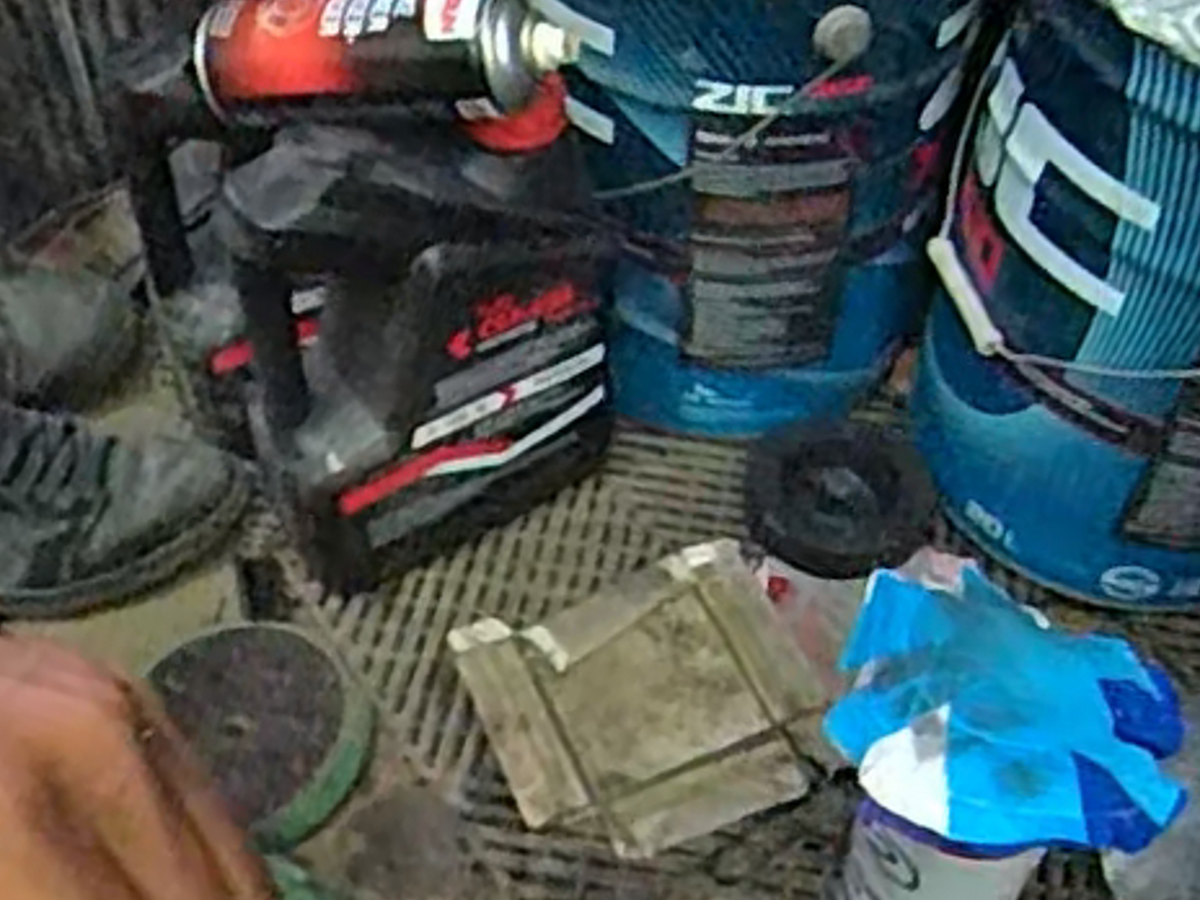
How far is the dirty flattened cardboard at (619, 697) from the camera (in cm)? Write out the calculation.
Edge pixels: (490, 746), (837, 627)
Physical span ≈ 20.8 cm
Apparent span = √((837 - 490)² + (746 - 627)²) = 367 px
Focal length ≈ 1460 px
Distance = focal length × physical span / apparent span = 1460 × 20.8 / 367 = 82.7 cm
